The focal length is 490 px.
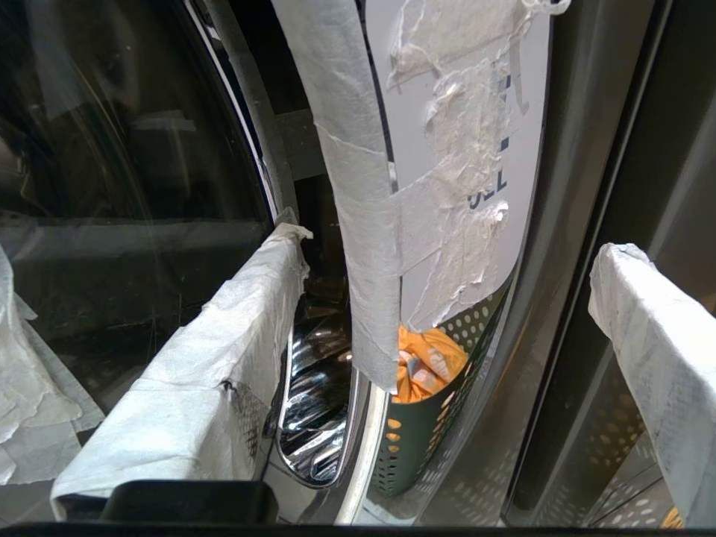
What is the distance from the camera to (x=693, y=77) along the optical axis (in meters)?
0.169

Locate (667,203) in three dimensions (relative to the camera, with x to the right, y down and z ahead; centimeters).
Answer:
(14.1, -2.9, 20.8)

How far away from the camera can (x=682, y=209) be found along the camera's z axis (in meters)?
0.211

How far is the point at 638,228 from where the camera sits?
218 millimetres

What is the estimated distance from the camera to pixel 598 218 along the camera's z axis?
0.217m

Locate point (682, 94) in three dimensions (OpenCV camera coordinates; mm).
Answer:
(124, -66, 174)

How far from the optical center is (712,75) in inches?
6.60

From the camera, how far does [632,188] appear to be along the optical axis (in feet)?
0.668

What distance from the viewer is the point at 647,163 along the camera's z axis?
0.640 ft

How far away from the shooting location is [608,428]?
340 millimetres

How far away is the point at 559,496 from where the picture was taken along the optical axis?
1.350 ft
